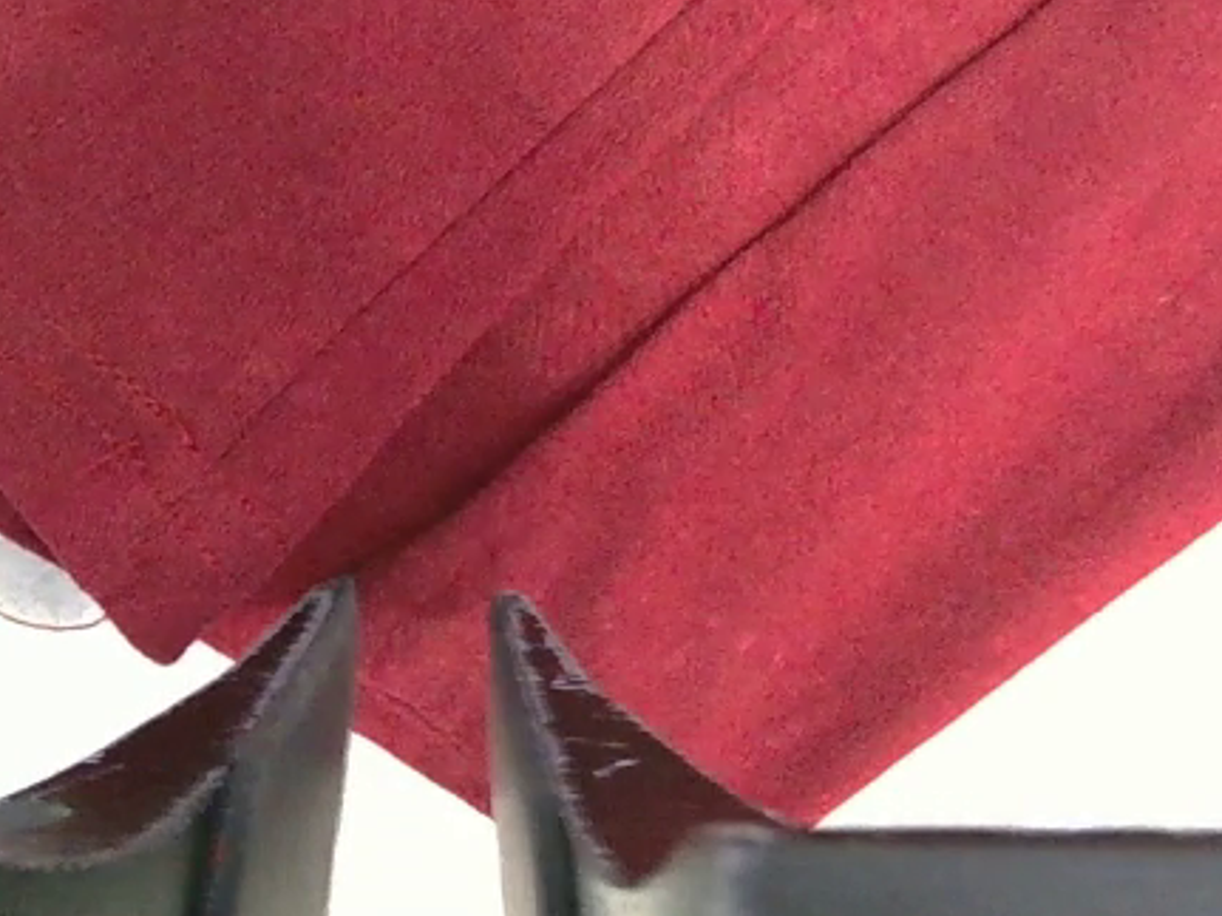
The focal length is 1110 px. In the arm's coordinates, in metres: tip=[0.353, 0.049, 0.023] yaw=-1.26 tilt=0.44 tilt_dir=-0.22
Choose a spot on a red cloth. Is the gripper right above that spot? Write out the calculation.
Red cloth: pixel (772, 233)
Where the gripper would land: (407, 579)
Gap right in the picture ≈ 0.052 m
Gap up in the picture ≈ 0.045 m
Picture right, in the arm's axes = (cos(yaw), sin(yaw)) = (cos(-1.26), sin(-1.26)) = (0.306, -0.952)
Picture up, in the arm's axes = (-sin(yaw), cos(yaw)) = (0.952, 0.306)
Move = gap right · picture right + gap up · picture up = 0.052 · (0.306, -0.952) + 0.045 · (0.952, 0.306) = (0.059, -0.036) m
Goal = tip + move = (0.353, 0.049) + (0.059, -0.036) = (0.412, 0.013) m
Distance to move = √(0.059² + (-0.036)²) = 0.069 m
Lined up (within 0.02 m)? 0.069 ≥ 0.02, so no
